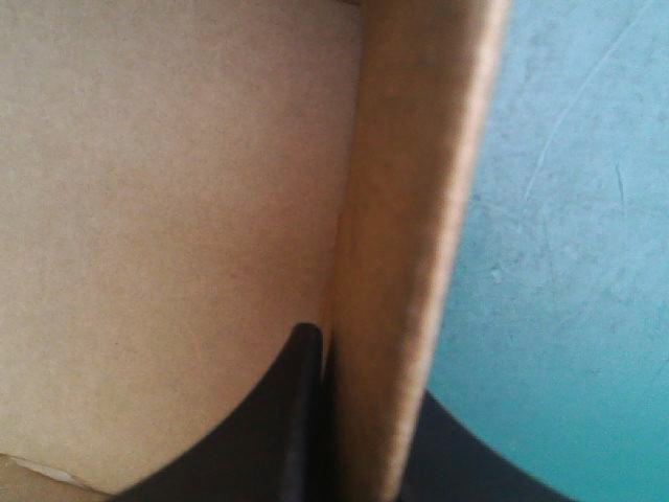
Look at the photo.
As far as I can tell, point 55,179 is 6 inches from the camera.
As far as I can tell, point 141,29 is 6 inches from the camera.
As far as I can tell, point 499,381 is 7 inches from the camera.
As far as I can tell, point 414,409 is 3 inches from the camera.
